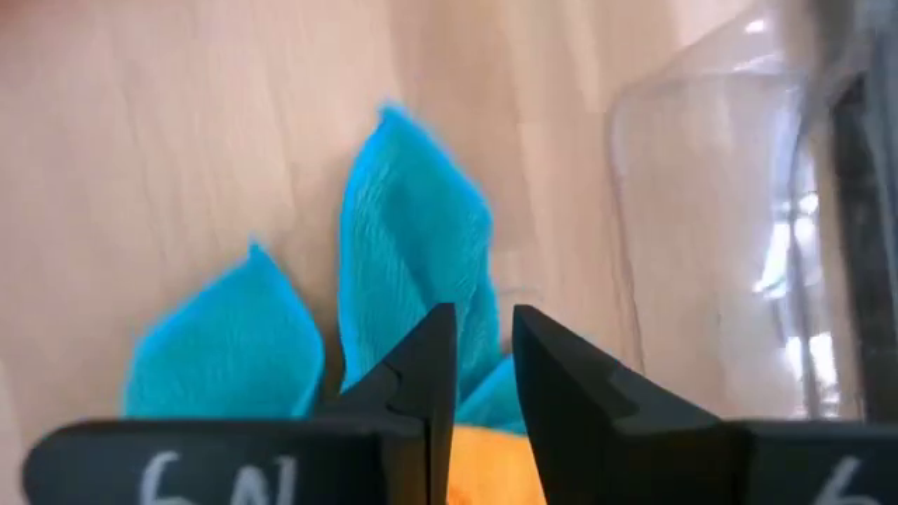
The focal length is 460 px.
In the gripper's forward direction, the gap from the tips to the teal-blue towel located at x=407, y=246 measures 0.060 metres.
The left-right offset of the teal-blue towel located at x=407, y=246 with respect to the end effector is 0.026 metres to the left.
